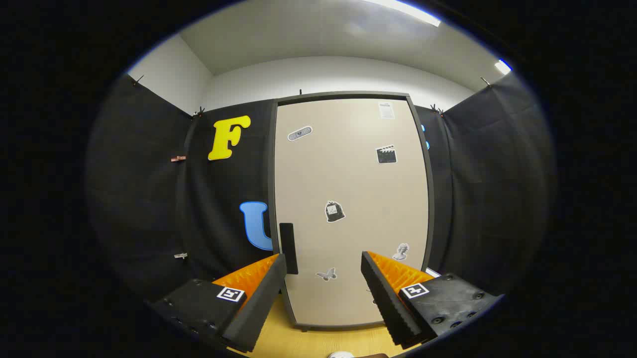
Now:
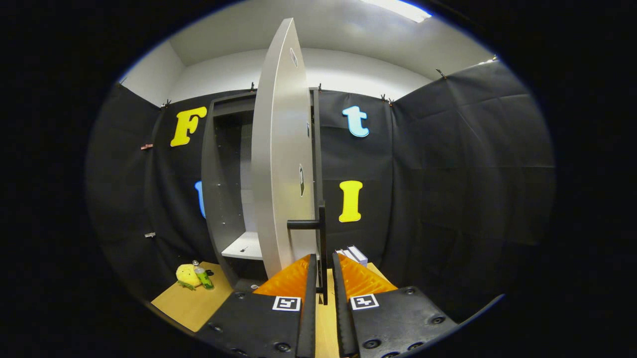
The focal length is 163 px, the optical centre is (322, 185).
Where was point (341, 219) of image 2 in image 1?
hidden
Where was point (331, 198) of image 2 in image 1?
hidden
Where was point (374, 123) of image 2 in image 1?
[430, 135]
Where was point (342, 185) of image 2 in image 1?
hidden
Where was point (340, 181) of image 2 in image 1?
hidden
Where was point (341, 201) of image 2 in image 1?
hidden
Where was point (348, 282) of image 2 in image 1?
on the gripper
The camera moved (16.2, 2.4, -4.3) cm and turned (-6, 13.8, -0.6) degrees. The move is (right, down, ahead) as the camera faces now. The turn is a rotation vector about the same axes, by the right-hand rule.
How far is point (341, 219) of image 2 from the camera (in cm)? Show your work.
Same point in image 1: hidden, so can't triangulate
Depth by eye ~ 107.9 cm
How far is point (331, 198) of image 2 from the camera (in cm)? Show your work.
Same point in image 1: hidden, so can't triangulate
Depth by eye ~ 105.4 cm
